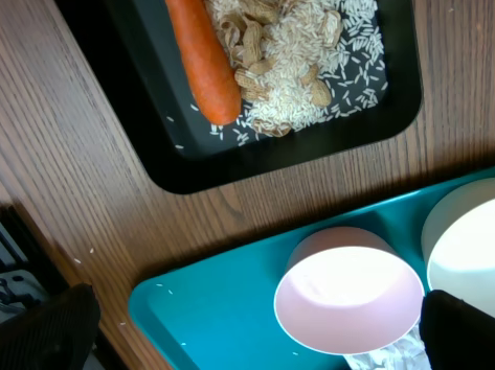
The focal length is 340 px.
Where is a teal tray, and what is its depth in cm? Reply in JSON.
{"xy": [202, 306], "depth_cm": 34.9}
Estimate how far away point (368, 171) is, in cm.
27.3
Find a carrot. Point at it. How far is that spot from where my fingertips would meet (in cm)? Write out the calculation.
Where the fingertips would meet: pixel (257, 302), depth ~ 9.5 cm
Carrot: pixel (209, 71), depth ~ 21.5 cm
Forward = object depth - fingertip depth = 21.5 - 9.5 = 12.0 cm
Right of the fingertips ~ -3.1 cm
Down from the fingertips ~ -10.4 cm
Straight-line distance = sqrt(forward**2 + right**2 + down**2) = sqrt(12.0**2 + (-3.1)**2 + (-10.4)**2) = 16.2 cm
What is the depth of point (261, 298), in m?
0.34
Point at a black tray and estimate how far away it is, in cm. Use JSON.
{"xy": [118, 21], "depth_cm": 22.7}
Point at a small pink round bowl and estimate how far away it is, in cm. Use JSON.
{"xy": [349, 292], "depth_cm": 32.3}
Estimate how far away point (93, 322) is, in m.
0.09
